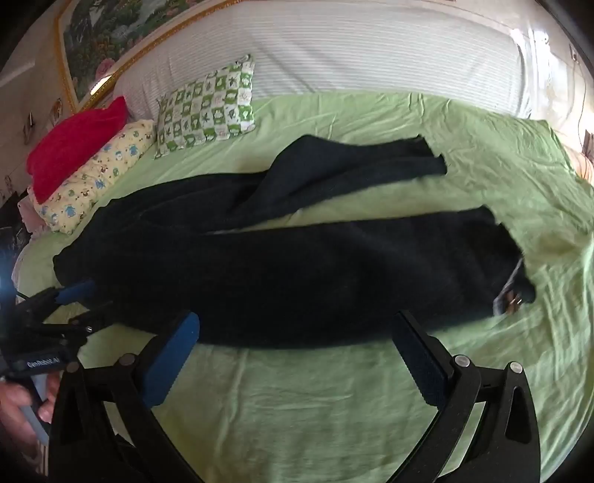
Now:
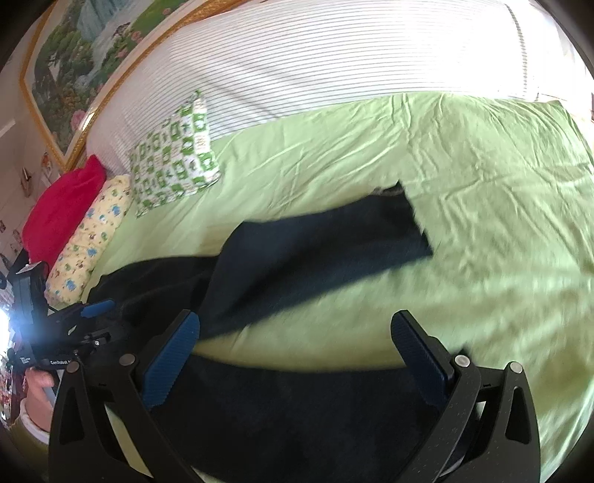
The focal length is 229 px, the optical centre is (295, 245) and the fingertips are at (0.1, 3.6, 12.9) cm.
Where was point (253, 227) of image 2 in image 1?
[313, 140]
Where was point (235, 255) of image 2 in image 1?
[293, 158]
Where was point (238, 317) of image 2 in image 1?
[293, 201]
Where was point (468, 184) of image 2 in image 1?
[466, 148]
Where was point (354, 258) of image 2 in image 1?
[392, 164]
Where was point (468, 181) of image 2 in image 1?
[466, 146]
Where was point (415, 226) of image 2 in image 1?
[433, 153]
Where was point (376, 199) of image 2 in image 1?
[403, 142]
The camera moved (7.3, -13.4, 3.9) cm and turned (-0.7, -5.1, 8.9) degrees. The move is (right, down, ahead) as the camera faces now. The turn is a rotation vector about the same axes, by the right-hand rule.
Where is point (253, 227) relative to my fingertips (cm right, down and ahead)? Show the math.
Same point in image 1: (313, 140)
Lens distortion: too large to triangulate
Depth by eye ≈ 24.8 cm
Right of the camera = (x - centre x) * depth / focal length = (253 - 295) * 24.8 / 229 = -4.5 cm
Down from the camera = (y - centre y) * depth / focal length = (227 - 245) * 24.8 / 229 = -1.9 cm
Offset = (right, down, depth) - fingertips = (-4.5, -1.9, 24.8) - (0.1, 3.6, 12.9) = (-4.6, -5.5, 11.9) cm
Would closing now pinch that exact spot? no
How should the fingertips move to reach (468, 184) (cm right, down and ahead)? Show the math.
Same point in image 1: (466, 148)
Lens distortion: too large to triangulate
Depth by eye ≈ 20.5 cm
Right of the camera ≈ 20.3 cm
Down from the camera ≈ -7.1 cm
Offset = (right, down, depth) - fingertips = (20.3, -7.1, 20.5) - (0.1, 3.6, 12.9) = (20.2, -10.7, 7.6) cm
Would closing now pinch that exact spot? no
